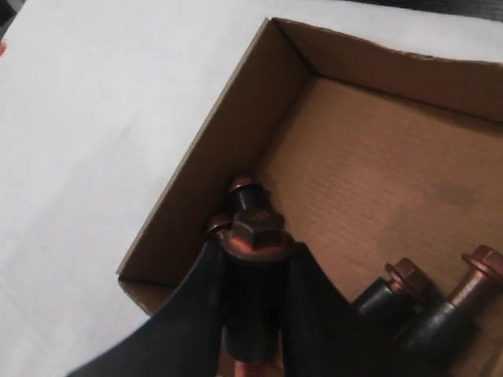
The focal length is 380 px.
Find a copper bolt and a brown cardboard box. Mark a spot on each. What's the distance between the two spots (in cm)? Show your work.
Copper bolt: pixel (482, 279), depth ≈ 14.6 cm
Brown cardboard box: pixel (372, 141), depth ≈ 20.0 cm
Difference across the image ≈ 6.1 cm
Depth difference = 20.0 - 14.6 = 5.4 cm
Total distance = √(difference across the image² + depth difference²) = √(6.1² + 5.4²) = 8.1 cm
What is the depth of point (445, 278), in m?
0.16
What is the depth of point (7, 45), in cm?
51.9
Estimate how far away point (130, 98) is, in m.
0.33
